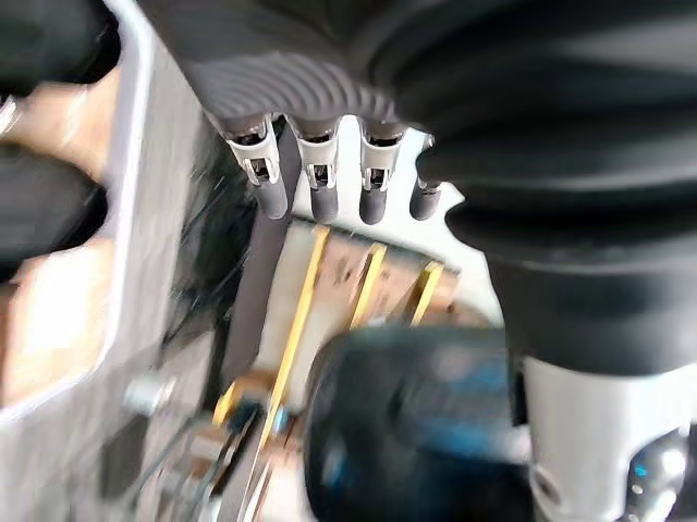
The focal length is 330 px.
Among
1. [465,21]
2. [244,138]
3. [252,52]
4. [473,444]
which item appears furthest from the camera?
[473,444]

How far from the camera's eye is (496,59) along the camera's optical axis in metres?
0.055

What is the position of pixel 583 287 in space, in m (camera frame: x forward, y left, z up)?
(0.065, -0.044, -0.003)

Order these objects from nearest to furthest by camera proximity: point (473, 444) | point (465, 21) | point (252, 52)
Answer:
1. point (465, 21)
2. point (252, 52)
3. point (473, 444)

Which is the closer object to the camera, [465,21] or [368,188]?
[465,21]

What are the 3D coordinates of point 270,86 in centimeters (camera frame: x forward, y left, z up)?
(8.9, 2.4, 5.1)

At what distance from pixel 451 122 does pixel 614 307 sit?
48 millimetres

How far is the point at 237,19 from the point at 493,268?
0.256 feet

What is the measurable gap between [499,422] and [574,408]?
10.5cm

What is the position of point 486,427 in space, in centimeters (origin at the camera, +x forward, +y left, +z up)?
(16.9, -6.6, -8.0)

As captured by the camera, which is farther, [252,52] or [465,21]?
[252,52]

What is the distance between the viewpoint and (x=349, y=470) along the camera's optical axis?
0.607 ft

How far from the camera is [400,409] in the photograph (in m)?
0.187

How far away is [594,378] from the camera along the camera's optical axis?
0.070 meters

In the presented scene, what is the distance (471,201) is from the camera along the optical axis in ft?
0.243

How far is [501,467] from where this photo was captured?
0.161 meters

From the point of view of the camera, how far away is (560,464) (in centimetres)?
8.0

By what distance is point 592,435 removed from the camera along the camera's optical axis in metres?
0.074

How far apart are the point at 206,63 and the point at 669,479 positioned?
14.4cm

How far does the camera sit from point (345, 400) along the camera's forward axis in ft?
0.650

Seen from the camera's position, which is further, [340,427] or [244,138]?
[340,427]

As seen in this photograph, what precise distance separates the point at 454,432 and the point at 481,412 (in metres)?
0.018

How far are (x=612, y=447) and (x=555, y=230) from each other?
0.170 ft
